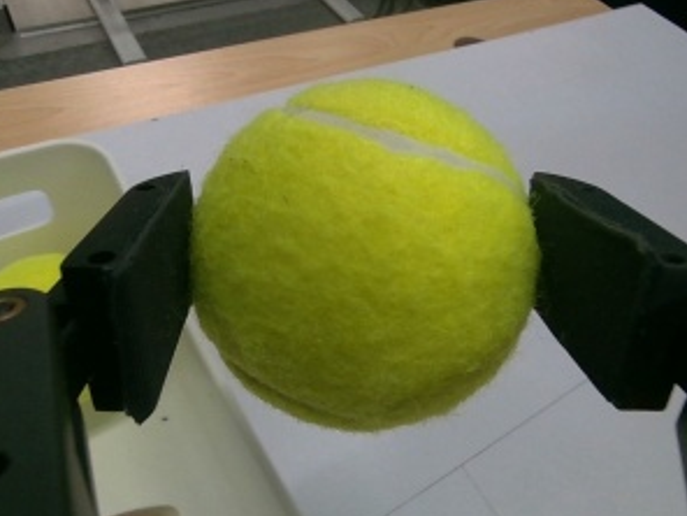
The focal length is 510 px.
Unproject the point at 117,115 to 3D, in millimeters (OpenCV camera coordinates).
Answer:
(-181, -114, 393)

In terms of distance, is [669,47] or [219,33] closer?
[669,47]

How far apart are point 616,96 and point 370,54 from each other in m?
0.237

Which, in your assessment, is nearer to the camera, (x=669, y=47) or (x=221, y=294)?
(x=221, y=294)

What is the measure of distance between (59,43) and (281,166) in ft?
5.756

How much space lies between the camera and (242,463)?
0.572 feet

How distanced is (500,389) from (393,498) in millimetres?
84

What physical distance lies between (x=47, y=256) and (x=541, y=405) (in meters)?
0.263

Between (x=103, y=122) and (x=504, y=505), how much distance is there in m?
0.376

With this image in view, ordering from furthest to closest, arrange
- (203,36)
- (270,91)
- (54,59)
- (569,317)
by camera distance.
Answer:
(203,36) > (54,59) > (270,91) > (569,317)

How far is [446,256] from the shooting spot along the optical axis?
0.226ft

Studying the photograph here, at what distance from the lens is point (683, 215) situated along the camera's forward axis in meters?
0.391

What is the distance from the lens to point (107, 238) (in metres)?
0.074

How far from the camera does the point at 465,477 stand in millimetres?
244

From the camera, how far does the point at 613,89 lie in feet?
1.595

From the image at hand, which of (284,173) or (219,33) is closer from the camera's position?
(284,173)

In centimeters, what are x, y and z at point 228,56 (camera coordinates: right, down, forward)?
(-10.7, -18.6, 46.0)

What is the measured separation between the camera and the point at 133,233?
0.075 m

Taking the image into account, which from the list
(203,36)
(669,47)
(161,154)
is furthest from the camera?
(203,36)

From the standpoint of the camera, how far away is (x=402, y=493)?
0.235m

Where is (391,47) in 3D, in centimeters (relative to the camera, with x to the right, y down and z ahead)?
(4.8, -21.4, 51.1)

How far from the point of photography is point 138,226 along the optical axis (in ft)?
0.250

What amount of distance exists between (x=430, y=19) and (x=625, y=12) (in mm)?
235
